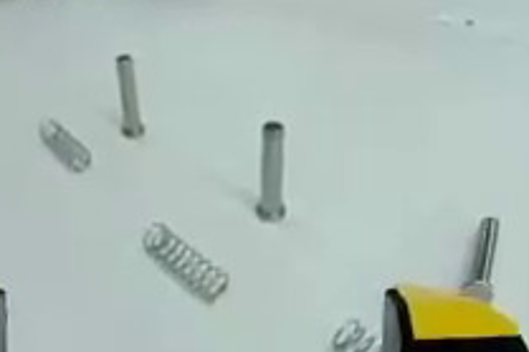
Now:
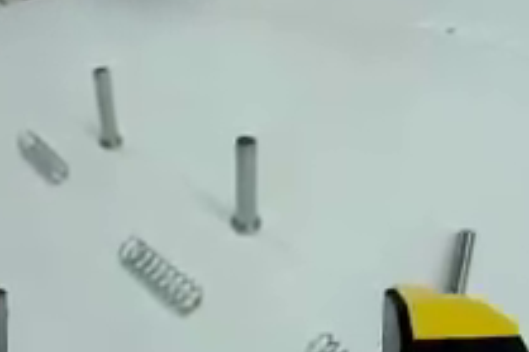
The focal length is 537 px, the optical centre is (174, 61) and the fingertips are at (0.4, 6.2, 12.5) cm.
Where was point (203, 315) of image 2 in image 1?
[227, 302]
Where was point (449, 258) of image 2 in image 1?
[474, 244]
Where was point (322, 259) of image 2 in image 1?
[345, 246]
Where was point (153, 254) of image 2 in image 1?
[177, 241]
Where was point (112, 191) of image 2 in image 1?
[135, 179]
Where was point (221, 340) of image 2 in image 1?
[242, 329]
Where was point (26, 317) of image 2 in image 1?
[34, 313]
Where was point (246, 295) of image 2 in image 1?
[271, 282]
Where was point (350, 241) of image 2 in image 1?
[371, 229]
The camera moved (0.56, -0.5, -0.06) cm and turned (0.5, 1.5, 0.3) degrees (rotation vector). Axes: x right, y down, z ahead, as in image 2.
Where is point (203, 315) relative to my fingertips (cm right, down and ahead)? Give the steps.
Match in image 1: (227, 302)
Lens distortion: too large to triangulate
Depth by eye ≈ 24.0 cm
Right of the camera ≈ 1.4 cm
Down from the camera ≈ 12.4 cm
From the fingertips = (right, down, depth) − fingertips = (1.4, 12.4, 24.0) − (0.4, 6.2, 12.5) = (1.0, 6.2, 11.5) cm
Between the fingers? no
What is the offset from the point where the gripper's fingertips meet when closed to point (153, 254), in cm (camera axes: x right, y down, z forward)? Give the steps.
Match in image 1: (177, 241)
Lens distortion: small
Corrected for the turn = (177, 241) rotated by (-0.5, -1.5, -0.3) degrees = (164, 246)
Parallax in x = 164 − 153 = 11 px
Pixels from centre = 164 − 174 = -10 px
Depth = (focal length × move right − pixels from centre × move ahead) / parallax = (537 × 0.56 − (-10) × (-0.06)) / 11 = (300.72 − 0.6) / 11 = 300.12 / 11 = 27.3 cm
Right of the camera ≈ -1.1 cm
Down from the camera ≈ 10.3 cm
From the fingertips = (right, down, depth) − fingertips = (-1.1, 10.3, 27.3) − (0.4, 6.2, 12.5) = (-1.5, 4.1, 14.8) cm
Between the fingers? no
